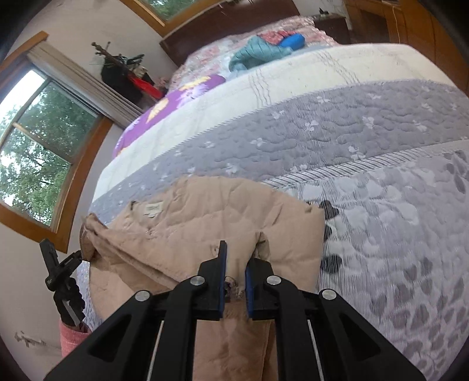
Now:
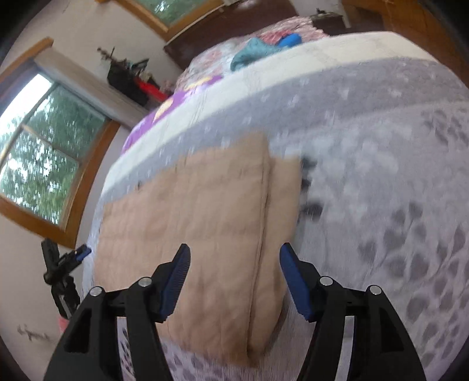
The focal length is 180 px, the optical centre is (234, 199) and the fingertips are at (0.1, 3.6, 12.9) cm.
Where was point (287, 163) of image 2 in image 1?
[308, 205]
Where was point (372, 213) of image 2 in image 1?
[388, 267]
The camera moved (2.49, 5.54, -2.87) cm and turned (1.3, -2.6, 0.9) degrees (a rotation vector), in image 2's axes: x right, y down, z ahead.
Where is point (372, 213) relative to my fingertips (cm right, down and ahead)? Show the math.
Same point in image 1: (388, 267)
Lens distortion: too large to triangulate
Depth by eye ≈ 14.2 cm
Right of the camera ≈ 13.8 cm
Down from the camera ≈ 1.4 cm
Offset = (right, down, depth) - fingertips = (13.8, 1.4, 14.2) - (0.1, 3.6, 12.9) = (13.7, -2.2, 1.3) cm
Between the fingers? no
